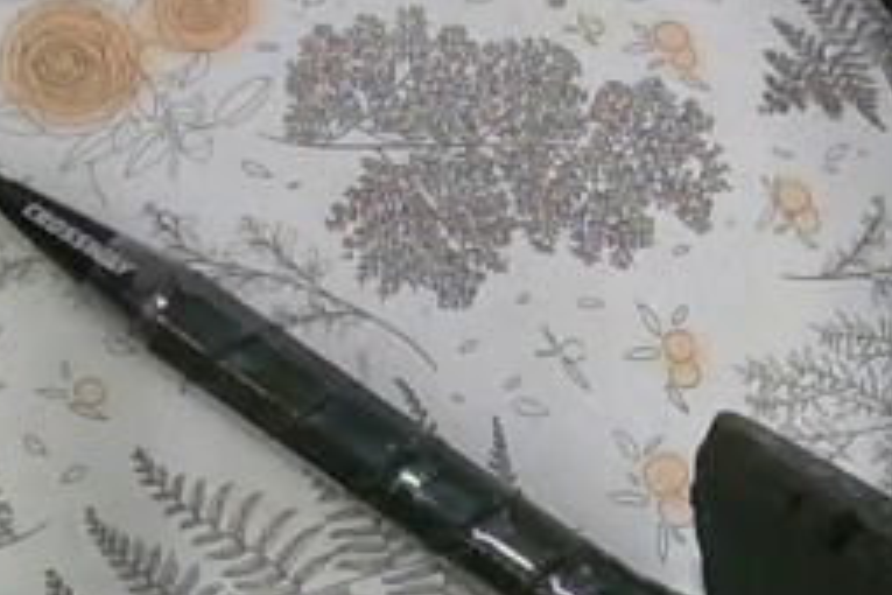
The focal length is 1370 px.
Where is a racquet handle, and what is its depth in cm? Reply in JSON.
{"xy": [232, 351], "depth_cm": 33.9}
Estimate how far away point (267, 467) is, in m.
0.354
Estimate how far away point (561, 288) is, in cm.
38.1
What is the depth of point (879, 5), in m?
0.426
